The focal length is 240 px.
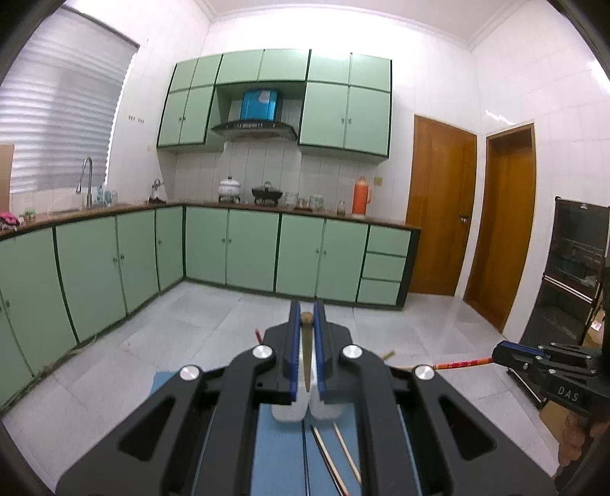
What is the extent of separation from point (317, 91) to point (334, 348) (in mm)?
2234

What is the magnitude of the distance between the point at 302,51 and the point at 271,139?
104.3cm

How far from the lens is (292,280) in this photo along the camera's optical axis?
206.4 centimetres

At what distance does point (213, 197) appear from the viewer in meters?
2.51

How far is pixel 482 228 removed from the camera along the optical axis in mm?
2202

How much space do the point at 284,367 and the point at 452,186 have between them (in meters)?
2.90

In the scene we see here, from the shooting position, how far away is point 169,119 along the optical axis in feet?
6.23

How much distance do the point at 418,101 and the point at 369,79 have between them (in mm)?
830

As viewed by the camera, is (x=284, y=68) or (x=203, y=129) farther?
(x=203, y=129)

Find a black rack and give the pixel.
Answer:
(572, 275)

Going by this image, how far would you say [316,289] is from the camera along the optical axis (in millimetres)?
2061

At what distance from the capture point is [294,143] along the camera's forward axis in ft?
7.64

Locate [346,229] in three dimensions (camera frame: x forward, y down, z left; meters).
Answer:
(1.920, -0.179, -0.333)

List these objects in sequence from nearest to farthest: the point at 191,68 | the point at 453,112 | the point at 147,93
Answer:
the point at 147,93, the point at 191,68, the point at 453,112

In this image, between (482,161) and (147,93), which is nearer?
(147,93)

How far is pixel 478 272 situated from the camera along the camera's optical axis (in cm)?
229.9

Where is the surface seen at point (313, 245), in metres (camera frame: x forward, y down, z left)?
(1.976, -0.041, -0.056)

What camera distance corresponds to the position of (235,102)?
2.25 metres
